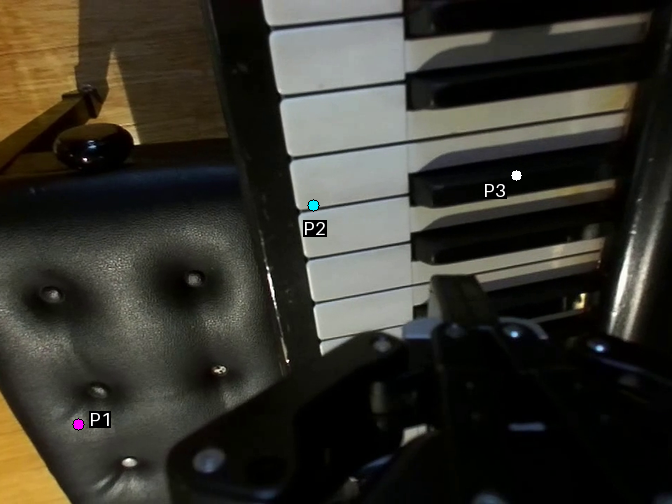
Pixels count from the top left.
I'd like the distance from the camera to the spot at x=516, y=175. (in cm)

21.3 cm, roughly.

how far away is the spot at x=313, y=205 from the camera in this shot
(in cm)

Approximately 21.5 cm.

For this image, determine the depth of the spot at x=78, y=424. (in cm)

Roughly 63.9 cm from the viewpoint.

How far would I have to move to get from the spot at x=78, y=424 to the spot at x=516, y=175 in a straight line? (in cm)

Close to 62.6 cm.

